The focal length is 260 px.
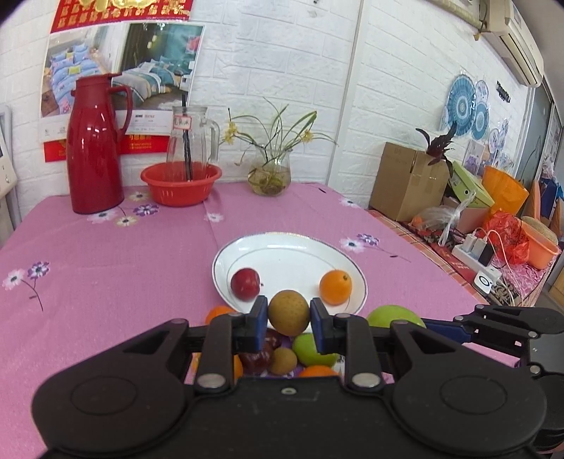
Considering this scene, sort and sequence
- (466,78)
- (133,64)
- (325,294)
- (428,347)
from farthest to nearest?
(466,78), (133,64), (325,294), (428,347)

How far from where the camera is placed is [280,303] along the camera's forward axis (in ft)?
0.454

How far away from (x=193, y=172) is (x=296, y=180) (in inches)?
13.40

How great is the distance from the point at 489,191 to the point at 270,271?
49.36 inches

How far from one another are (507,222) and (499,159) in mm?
751

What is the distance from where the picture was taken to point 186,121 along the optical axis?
0.449 metres

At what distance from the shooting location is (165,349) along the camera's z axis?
71 millimetres

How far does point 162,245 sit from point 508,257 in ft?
3.500

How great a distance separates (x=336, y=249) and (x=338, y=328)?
0.300m

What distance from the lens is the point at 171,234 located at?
421 mm

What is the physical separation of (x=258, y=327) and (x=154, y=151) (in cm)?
60.4

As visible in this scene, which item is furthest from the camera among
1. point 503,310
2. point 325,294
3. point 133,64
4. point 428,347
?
point 133,64

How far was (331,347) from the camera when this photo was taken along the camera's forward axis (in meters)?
0.102

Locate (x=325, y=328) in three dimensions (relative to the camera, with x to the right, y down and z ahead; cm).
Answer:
(1.5, 3.7, 10.7)

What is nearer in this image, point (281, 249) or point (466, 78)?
point (281, 249)

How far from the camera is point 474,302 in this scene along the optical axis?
1.254ft

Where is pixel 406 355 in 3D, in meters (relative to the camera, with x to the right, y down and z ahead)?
(0.036, 0.035, 0.070)

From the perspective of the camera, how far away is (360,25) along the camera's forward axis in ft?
1.842

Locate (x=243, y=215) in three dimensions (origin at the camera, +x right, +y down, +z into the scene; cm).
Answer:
(-9.4, -5.3, 52.4)

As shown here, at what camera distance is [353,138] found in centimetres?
77.7

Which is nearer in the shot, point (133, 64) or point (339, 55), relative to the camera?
point (133, 64)

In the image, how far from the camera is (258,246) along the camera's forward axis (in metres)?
0.397
